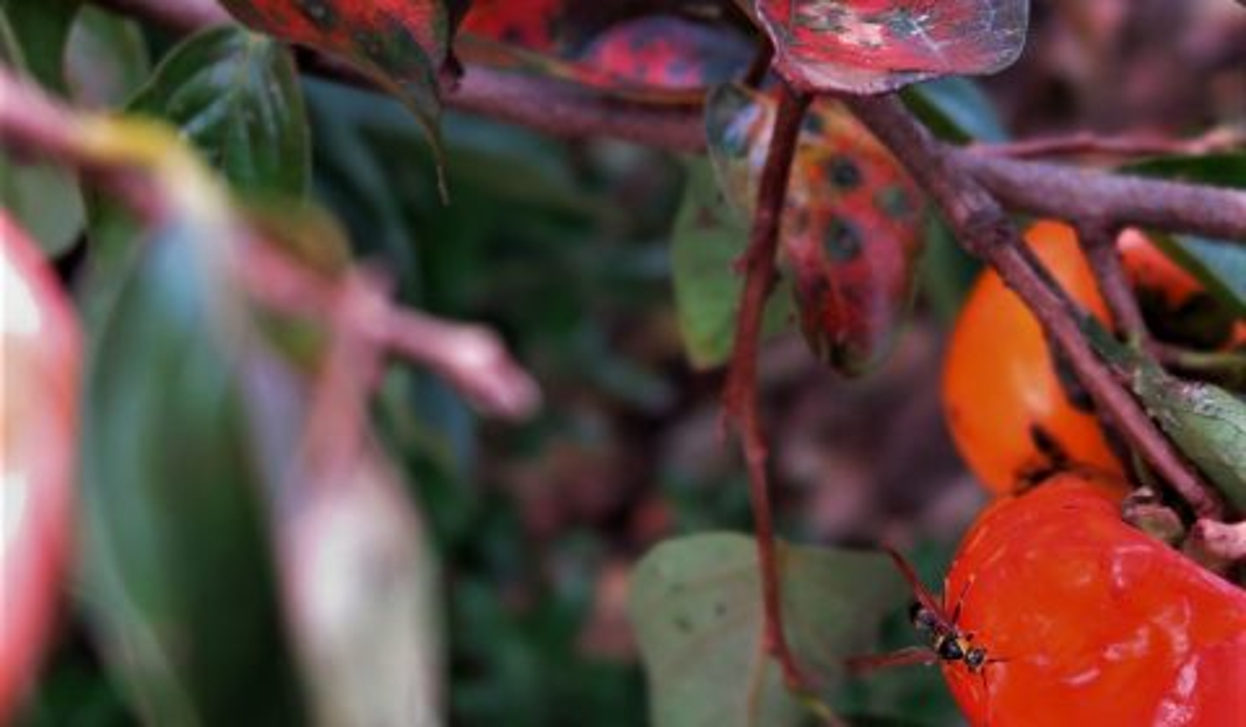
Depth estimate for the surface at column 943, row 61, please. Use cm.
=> 40 centimetres
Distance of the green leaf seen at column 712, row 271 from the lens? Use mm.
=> 547 millimetres
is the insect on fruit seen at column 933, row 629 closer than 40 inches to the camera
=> Yes
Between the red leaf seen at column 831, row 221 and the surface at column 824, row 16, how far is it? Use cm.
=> 8 centimetres
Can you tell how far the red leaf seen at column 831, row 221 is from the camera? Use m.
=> 0.49 metres
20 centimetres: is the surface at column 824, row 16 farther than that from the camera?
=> Yes
